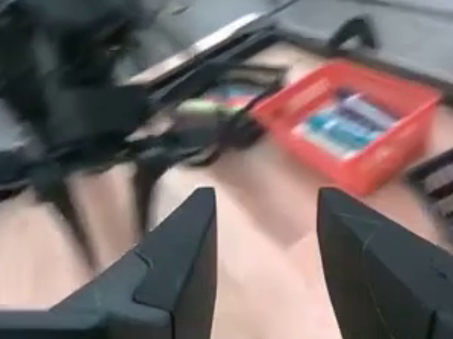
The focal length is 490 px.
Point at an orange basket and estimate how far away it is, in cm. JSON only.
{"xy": [364, 170], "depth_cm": 41.3}
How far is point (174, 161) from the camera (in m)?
0.424
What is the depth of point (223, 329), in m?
0.375
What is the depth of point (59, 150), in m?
0.363
